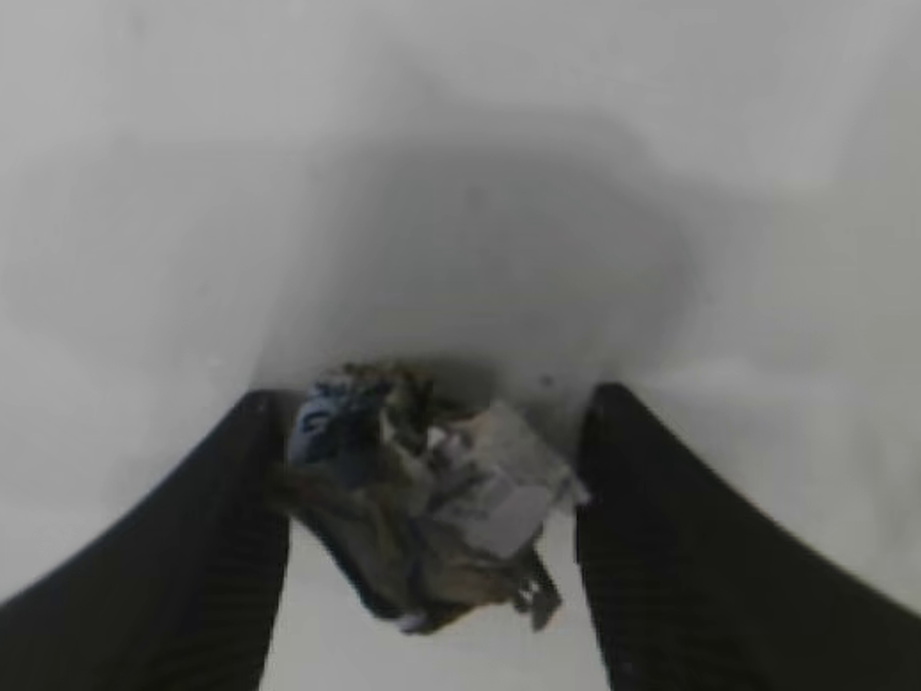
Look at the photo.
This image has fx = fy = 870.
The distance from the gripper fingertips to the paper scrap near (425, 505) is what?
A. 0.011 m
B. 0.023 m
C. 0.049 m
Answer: B. 0.023 m
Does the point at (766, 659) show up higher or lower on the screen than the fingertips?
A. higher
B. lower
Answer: B. lower
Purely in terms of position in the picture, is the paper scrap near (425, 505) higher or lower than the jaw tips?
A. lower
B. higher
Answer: A. lower
